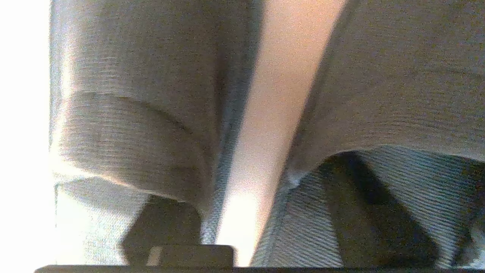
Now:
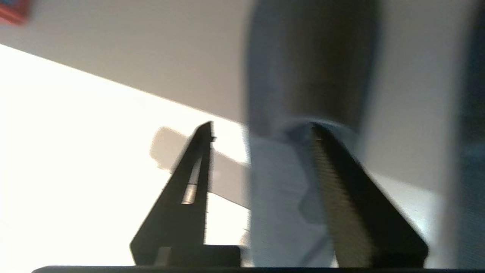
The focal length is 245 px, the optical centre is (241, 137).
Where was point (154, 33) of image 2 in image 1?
out of view
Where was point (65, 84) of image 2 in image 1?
out of view
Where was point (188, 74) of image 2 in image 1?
out of view
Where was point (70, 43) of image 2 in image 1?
out of view
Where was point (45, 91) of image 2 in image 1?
out of view
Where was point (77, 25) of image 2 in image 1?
out of view
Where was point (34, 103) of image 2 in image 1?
out of view
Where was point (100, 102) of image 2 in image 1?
out of view
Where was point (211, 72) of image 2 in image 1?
out of view
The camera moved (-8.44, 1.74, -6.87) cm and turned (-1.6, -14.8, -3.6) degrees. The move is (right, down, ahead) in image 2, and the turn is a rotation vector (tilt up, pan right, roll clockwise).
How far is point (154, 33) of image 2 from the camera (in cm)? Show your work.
Same point in image 1: out of view, so can't triangulate
Estimated depth ≈ 26.1 cm
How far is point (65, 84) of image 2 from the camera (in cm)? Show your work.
Same point in image 1: out of view, so can't triangulate
Estimated depth ≈ 30.6 cm
